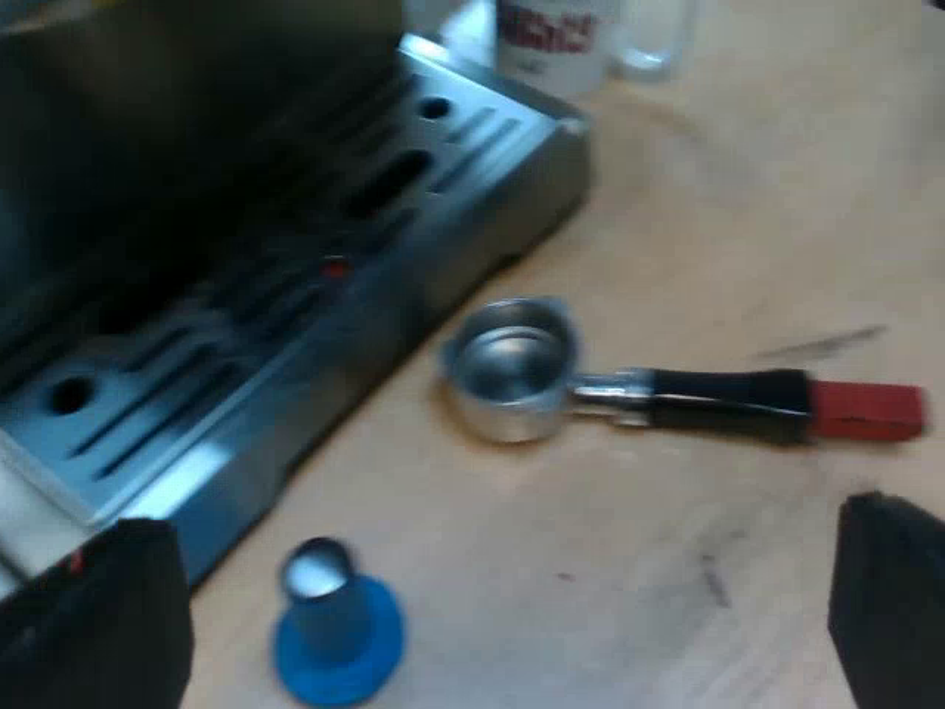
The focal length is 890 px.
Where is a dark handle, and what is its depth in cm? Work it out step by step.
Position in the image: (762, 405)
Opposite edges: (651, 406), (811, 406)
Apparent size = 811 - 651 = 160 px
Physical size: about 6.6 cm
Depth = focal length * physical size / apparent size = 890 * 6.6 / 160 = 36.7 cm
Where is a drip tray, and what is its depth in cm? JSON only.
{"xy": [166, 392], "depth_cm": 35.4}
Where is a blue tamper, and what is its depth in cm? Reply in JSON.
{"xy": [340, 634], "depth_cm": 30.9}
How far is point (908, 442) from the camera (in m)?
0.401
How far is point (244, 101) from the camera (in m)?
0.432
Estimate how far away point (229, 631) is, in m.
0.352
